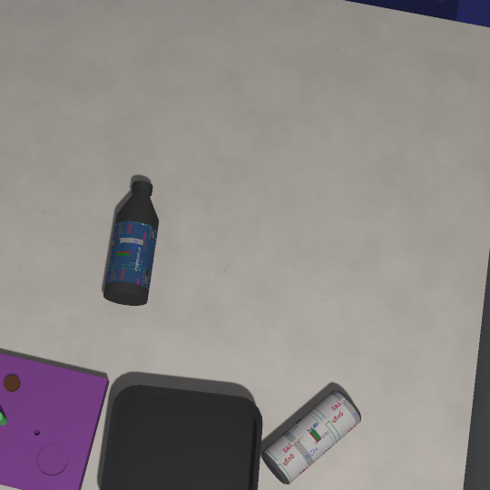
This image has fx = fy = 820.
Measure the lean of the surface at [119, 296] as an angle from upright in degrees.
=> 1
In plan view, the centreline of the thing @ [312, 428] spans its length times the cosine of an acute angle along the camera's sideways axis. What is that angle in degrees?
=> 41
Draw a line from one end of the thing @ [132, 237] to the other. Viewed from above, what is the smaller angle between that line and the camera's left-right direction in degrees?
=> 84
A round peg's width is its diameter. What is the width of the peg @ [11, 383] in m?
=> 0.022
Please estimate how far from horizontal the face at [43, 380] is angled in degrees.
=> 0
